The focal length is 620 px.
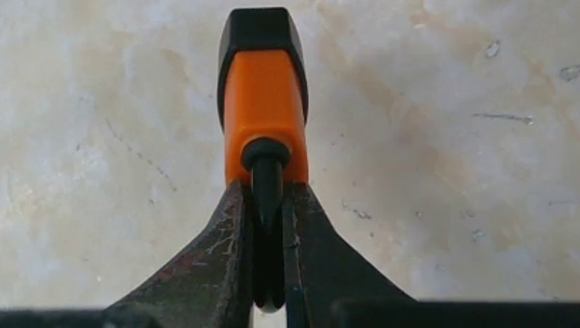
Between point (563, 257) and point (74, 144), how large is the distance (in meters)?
0.20

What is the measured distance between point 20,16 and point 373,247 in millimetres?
209

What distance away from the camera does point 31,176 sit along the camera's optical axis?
0.932 ft

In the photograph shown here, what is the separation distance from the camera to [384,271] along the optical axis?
205 millimetres

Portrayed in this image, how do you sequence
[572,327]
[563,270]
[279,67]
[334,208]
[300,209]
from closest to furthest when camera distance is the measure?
[572,327]
[300,209]
[279,67]
[563,270]
[334,208]

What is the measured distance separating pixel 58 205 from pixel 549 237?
0.659 feet

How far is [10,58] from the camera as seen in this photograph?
297 mm

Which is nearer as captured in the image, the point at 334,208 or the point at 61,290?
the point at 334,208

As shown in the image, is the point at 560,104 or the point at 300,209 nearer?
the point at 300,209

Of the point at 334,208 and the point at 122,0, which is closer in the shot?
the point at 334,208

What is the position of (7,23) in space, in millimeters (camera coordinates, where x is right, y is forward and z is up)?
(-141, 301, 70)

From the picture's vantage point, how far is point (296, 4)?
226mm

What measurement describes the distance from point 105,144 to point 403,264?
0.451 feet

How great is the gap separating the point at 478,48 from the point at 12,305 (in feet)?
0.75

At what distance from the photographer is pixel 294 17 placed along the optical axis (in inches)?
8.90

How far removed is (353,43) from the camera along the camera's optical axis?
0.21m

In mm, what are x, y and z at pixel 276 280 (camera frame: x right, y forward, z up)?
(-3, 119, -22)

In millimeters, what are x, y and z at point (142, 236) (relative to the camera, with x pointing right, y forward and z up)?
(-59, 251, -29)

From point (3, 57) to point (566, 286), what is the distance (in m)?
0.27

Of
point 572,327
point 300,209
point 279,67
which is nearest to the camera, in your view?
point 572,327

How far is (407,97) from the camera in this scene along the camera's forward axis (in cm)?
20.5

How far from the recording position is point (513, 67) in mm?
189

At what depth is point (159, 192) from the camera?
249mm
